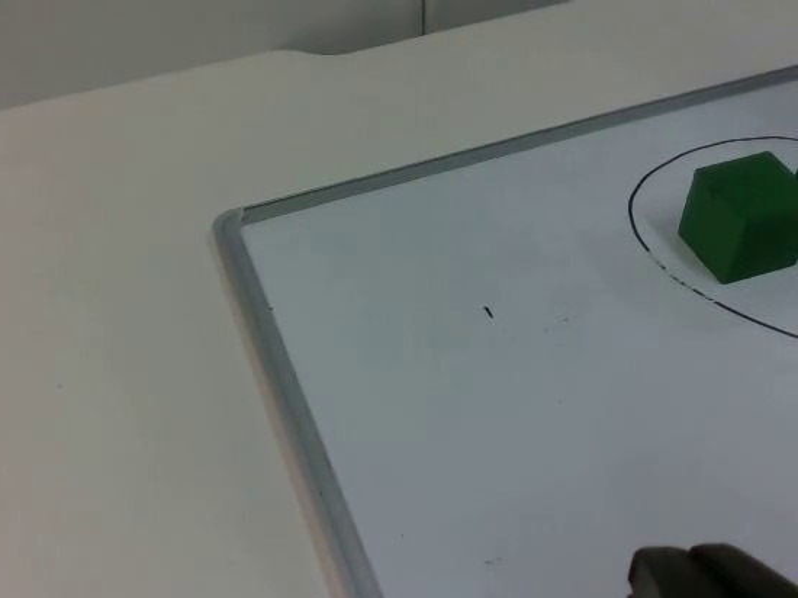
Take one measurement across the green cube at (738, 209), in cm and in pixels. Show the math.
True span ~ 6.7 cm
Opposite edges: (727, 161), (755, 274)
Apparent span = sqrt((755 - 727)**2 + (274 - 161)**2) = 116 px
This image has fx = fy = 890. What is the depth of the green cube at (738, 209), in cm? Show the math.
Distance = focal length * true span / apparent span = 890 * 6.7 / 116 = 51.4 cm
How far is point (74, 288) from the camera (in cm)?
56.0
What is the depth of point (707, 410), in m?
0.468
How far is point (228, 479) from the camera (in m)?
0.457
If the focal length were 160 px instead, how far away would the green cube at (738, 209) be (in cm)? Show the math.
Distance = focal length * true span / apparent span = 160 * 6.7 / 116 = 9.2 cm
